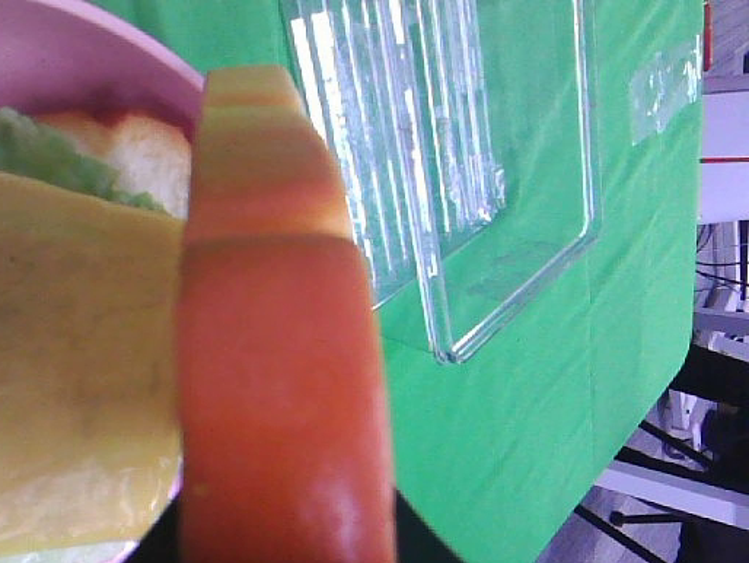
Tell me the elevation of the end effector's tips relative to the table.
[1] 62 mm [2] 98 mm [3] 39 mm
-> 2
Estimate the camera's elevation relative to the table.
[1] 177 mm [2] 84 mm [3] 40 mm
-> 1
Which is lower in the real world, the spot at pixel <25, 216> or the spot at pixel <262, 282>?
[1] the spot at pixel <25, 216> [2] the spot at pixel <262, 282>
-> 1
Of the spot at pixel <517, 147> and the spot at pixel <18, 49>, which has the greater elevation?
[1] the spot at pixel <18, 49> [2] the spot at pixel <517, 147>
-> 1
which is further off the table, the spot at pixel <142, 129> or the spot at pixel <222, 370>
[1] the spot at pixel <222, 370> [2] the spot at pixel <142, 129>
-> 1
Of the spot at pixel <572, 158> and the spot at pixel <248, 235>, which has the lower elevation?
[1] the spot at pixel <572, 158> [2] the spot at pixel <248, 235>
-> 1
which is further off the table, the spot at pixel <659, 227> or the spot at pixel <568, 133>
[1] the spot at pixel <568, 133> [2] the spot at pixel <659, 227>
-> 1
